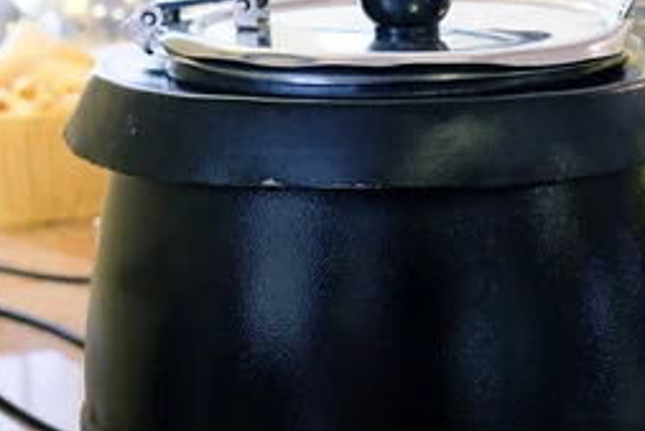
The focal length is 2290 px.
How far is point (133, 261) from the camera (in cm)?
115.4
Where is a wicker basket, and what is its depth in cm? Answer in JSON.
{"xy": [26, 169], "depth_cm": 184.1}
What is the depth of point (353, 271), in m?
1.112
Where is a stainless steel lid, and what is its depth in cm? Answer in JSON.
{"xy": [383, 31], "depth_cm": 116.7}
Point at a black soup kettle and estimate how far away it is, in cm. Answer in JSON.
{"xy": [396, 340], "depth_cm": 111.4}
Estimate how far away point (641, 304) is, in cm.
115.7
